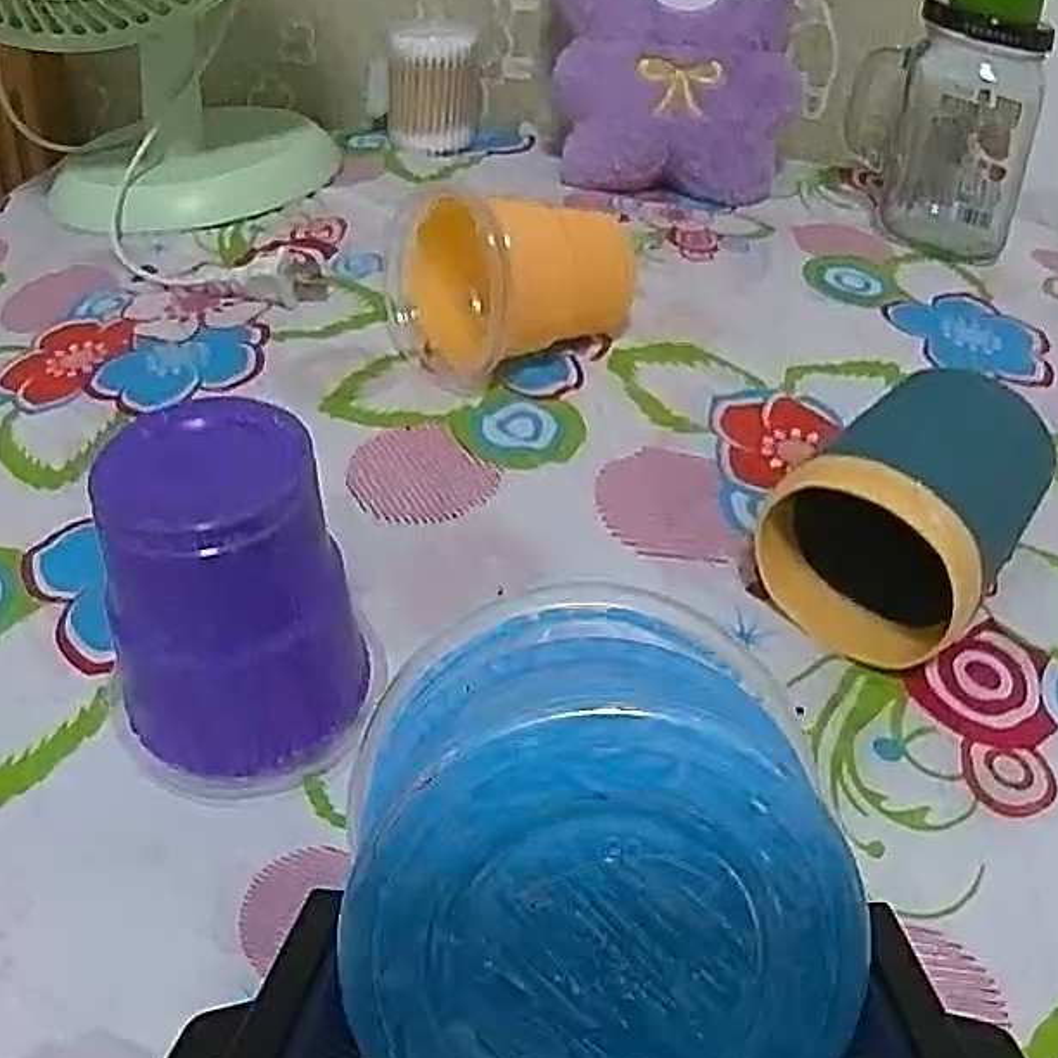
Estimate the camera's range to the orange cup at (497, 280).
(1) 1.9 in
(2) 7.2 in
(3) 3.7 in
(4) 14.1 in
(4)
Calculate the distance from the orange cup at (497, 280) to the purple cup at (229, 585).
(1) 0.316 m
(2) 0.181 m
(2)
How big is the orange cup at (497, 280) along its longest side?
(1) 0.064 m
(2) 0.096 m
(2)
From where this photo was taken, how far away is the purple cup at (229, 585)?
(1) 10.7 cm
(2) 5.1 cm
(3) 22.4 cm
(3)
